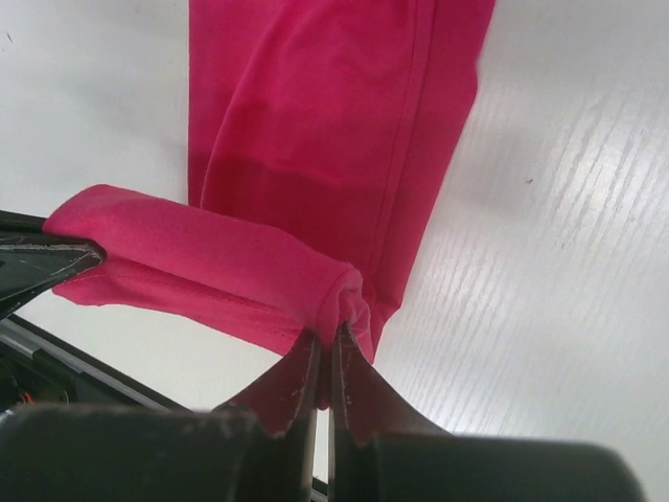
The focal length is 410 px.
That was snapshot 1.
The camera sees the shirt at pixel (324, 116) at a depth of 9 inches.
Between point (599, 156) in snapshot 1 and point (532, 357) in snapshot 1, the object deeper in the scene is point (532, 357) in snapshot 1.
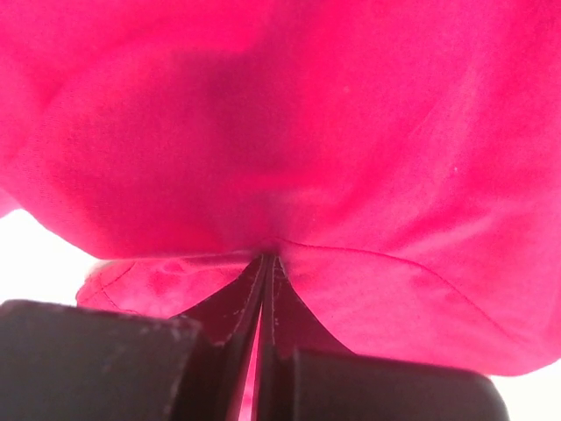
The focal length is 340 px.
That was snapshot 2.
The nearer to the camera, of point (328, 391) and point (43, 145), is point (328, 391).
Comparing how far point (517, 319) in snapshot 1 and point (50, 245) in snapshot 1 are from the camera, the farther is point (517, 319) in snapshot 1.
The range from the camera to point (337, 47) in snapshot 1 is 9 inches.
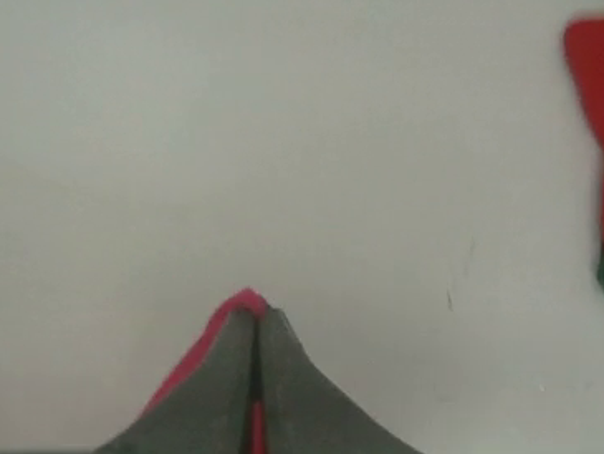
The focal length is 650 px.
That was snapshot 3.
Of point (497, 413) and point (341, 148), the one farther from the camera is point (341, 148).
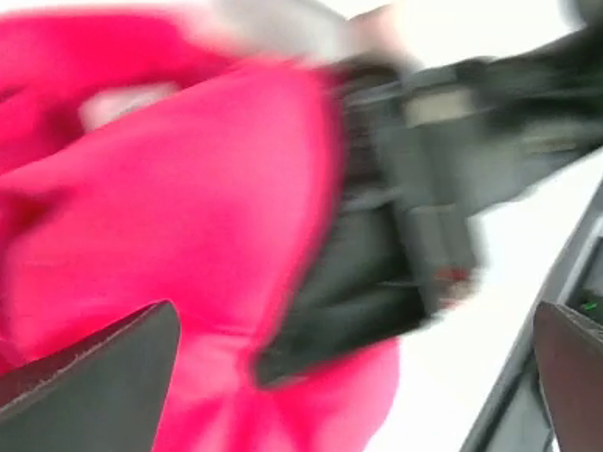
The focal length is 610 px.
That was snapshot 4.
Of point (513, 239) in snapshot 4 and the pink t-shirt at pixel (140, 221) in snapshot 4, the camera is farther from point (513, 239) in snapshot 4.
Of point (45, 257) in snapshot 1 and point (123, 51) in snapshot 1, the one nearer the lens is point (45, 257) in snapshot 1.
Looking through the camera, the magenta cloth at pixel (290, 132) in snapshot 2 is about 5 inches away.
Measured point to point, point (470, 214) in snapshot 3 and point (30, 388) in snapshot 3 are 14 inches apart.
